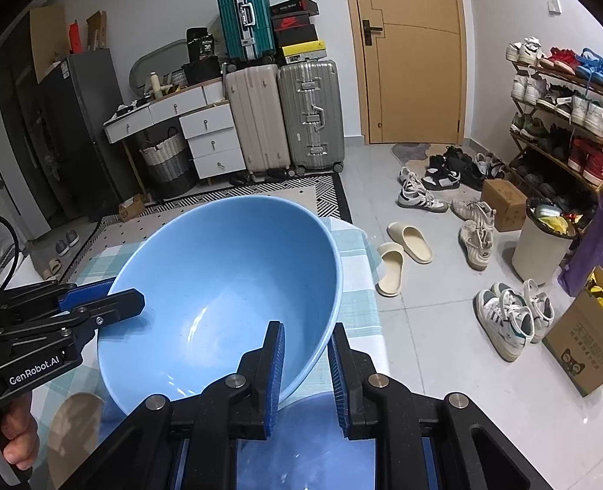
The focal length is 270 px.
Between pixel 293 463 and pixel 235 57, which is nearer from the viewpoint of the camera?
pixel 293 463

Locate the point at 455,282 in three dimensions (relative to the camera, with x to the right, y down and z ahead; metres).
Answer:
(0.721, 0.163, 1.082)

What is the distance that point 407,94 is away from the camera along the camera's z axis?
2.336 metres

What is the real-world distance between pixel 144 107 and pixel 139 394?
2398mm

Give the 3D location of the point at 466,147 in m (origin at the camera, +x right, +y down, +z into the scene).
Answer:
(1.914, -1.181, 2.518)

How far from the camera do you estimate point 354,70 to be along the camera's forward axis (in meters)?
2.200

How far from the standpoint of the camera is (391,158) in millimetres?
2295

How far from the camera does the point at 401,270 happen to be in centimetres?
115.6

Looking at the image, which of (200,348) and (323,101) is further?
(323,101)

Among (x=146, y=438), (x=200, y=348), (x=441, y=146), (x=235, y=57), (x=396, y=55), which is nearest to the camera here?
(x=146, y=438)

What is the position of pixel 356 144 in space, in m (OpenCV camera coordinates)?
(0.596, -1.107, 2.702)

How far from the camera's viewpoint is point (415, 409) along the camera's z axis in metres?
0.061

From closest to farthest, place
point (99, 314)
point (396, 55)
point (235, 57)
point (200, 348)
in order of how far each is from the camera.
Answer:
point (99, 314) < point (200, 348) < point (235, 57) < point (396, 55)

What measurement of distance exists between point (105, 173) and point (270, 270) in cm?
266.7

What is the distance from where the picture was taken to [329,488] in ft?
0.659

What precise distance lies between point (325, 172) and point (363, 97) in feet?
3.358

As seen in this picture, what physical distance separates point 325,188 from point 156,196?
170.7 centimetres

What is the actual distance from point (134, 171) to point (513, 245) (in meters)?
3.104

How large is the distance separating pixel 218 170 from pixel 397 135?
1930 millimetres

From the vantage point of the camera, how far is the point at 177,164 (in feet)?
7.220

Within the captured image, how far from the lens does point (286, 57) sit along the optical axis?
1.730 m

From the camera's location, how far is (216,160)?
219.8 centimetres

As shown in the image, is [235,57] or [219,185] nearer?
[235,57]
